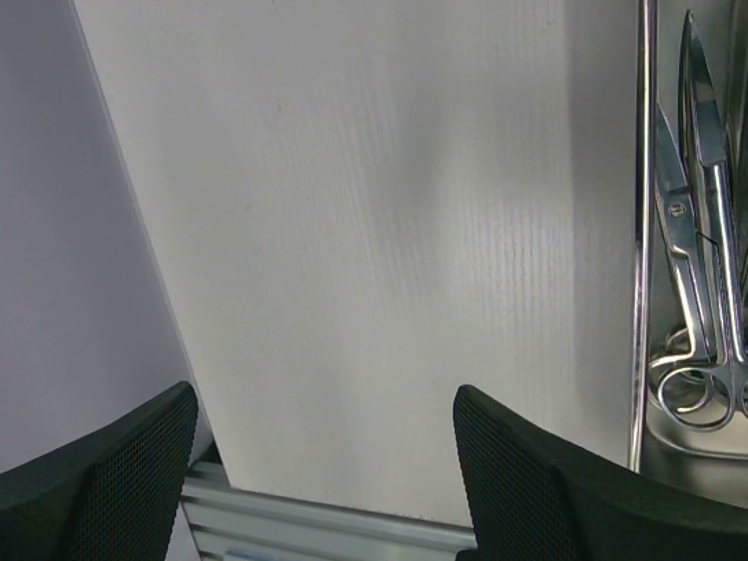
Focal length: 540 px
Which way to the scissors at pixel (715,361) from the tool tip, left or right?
right

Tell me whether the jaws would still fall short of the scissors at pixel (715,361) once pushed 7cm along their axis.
no

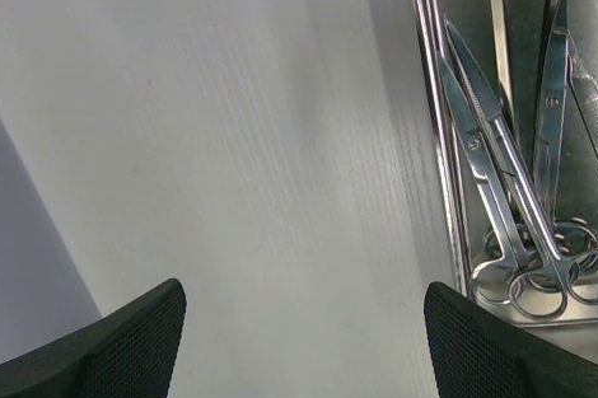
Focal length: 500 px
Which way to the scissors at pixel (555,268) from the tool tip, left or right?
right

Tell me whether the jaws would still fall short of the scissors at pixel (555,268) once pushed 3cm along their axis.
yes

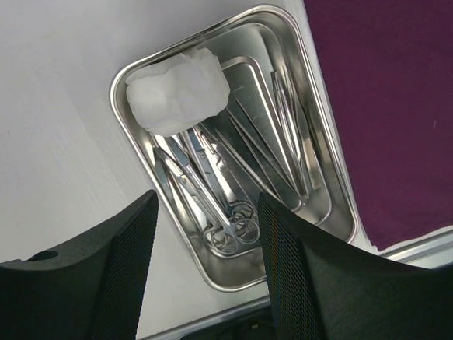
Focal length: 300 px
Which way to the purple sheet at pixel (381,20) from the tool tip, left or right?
right

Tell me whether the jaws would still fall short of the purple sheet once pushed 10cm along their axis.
yes

